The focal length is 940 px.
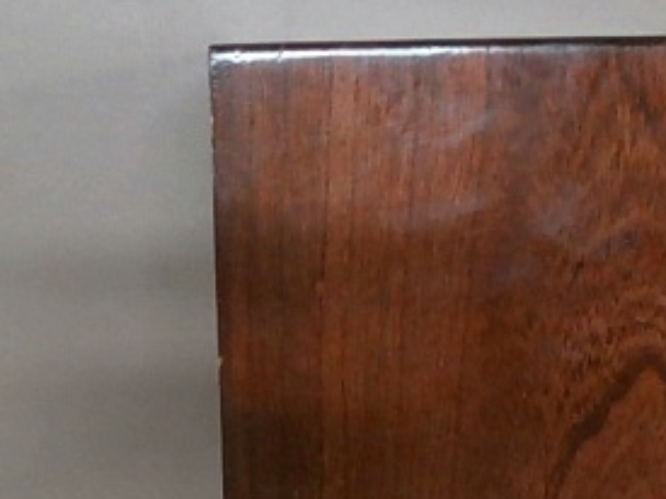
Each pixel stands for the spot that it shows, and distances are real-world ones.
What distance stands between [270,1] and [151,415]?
9.86 inches

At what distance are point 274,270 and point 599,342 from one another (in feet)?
0.40

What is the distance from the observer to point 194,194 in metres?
0.53

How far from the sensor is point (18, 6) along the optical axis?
501 millimetres

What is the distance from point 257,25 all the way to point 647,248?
0.858 ft

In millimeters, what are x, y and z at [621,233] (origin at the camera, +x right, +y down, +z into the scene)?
(101, -6, 341)

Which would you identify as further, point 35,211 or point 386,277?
point 35,211

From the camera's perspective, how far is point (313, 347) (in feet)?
1.12

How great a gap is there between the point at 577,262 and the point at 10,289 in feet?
1.10

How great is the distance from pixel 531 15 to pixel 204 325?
0.837 ft

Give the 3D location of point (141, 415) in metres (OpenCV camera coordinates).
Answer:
(-0.115, 0.099, 0.555)

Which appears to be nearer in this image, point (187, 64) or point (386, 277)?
point (386, 277)

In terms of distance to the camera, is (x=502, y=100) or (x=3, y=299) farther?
(x=3, y=299)

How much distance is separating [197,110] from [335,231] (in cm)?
21.7

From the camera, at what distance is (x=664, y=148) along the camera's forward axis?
0.34 m

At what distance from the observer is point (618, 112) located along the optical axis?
33.2cm

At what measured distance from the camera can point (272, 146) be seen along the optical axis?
0.32m

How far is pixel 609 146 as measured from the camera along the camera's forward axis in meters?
0.33

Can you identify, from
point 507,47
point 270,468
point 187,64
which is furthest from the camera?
point 187,64

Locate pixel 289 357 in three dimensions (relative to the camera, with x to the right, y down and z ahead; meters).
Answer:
(-0.016, 0.039, 0.340)

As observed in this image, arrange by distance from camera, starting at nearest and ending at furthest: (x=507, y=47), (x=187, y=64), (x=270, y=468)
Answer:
(x=507, y=47), (x=270, y=468), (x=187, y=64)

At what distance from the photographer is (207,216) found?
53.4 cm

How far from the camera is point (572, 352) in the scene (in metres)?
0.35
